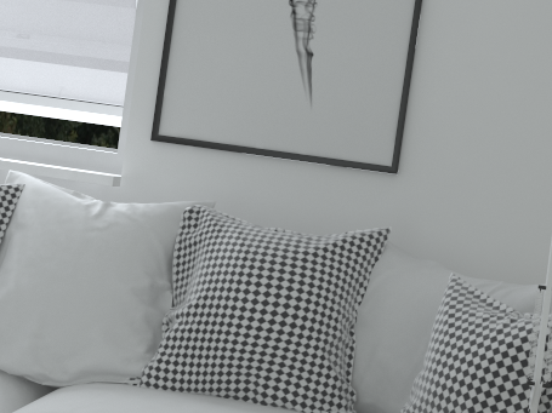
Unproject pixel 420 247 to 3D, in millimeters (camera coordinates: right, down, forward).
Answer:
(404, 115, 3024)

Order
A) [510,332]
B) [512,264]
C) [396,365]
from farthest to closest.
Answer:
[512,264], [396,365], [510,332]

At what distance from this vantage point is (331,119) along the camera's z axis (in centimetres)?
305

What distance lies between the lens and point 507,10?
9.76 ft

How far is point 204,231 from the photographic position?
2704 millimetres

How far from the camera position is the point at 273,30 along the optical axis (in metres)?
3.07

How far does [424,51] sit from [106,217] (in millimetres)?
1004

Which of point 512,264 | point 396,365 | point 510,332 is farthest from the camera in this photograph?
point 512,264

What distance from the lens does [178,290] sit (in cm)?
267

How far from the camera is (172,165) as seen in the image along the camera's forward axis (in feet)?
10.3

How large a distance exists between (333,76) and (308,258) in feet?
2.24

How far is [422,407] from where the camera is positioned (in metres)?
2.26

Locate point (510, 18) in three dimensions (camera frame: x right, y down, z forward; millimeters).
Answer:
(645, -519, 2975)

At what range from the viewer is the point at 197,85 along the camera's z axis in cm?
311

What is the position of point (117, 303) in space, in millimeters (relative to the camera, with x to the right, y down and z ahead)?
(-382, 233, 2582)

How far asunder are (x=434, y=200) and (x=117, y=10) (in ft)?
4.10

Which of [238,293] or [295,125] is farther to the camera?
[295,125]

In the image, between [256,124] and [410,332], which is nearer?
[410,332]

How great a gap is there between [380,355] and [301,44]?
98 cm

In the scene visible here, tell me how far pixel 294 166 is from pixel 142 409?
3.34 feet

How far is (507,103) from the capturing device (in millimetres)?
2980

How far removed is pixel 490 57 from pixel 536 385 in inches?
58.6

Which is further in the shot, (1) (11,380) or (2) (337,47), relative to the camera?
(2) (337,47)
